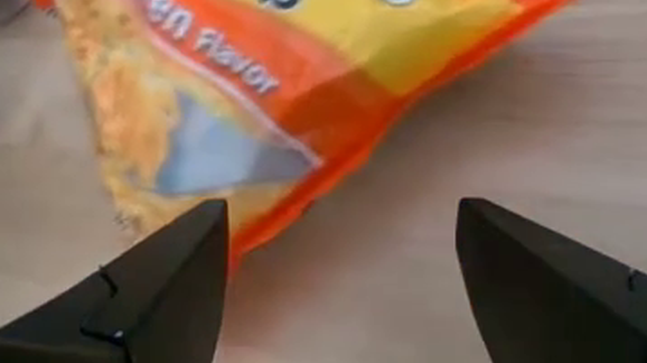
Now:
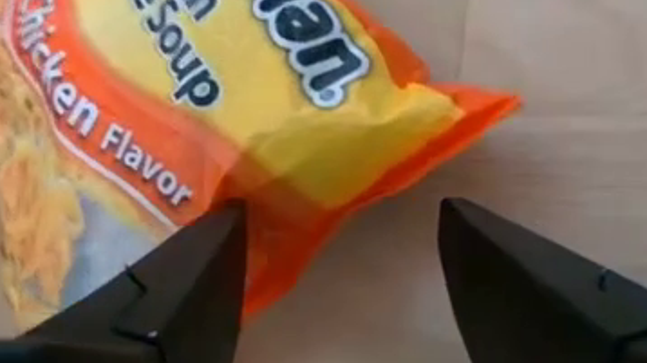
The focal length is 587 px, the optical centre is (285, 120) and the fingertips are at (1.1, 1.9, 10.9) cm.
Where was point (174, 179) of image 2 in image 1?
[263, 72]
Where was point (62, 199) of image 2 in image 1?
[159, 96]
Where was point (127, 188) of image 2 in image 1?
[220, 82]
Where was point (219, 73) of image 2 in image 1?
out of view
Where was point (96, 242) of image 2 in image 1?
[191, 133]
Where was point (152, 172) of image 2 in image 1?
[242, 67]
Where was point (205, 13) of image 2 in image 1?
out of view
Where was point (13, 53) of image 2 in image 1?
out of view
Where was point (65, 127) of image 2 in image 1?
[162, 32]
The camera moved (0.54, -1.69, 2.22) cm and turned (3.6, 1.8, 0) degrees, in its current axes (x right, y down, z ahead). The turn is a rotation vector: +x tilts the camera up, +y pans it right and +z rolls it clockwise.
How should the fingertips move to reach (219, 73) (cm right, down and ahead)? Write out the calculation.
In image 1: out of view, so can't triangulate
Estimated depth ~ 11.0 cm
Right of the camera = (x - centre x) * depth / focal length = (219 - 285) * 11.0 / 587 = -1.2 cm
Down from the camera = (y - centre y) * depth / focal length = (73 - 120) * 11.0 / 587 = -0.9 cm
Offset = (right, down, depth) - fingertips = (-1.2, -0.9, 11.0) - (1.1, 1.9, 10.9) = (-2.3, -2.8, 0.1) cm
Between the fingers? no
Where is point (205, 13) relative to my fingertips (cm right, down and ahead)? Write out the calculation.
In image 1: out of view, so can't triangulate
Estimated depth ~ 11.5 cm
Right of the camera = (x - centre x) * depth / focal length = (205 - 285) * 11.5 / 587 = -1.6 cm
Down from the camera = (y - centre y) * depth / focal length = (13 - 120) * 11.5 / 587 = -2.1 cm
Offset = (right, down, depth) - fingertips = (-1.6, -2.1, 11.5) - (1.1, 1.9, 10.9) = (-2.7, -4.0, 0.6) cm
Between the fingers? no
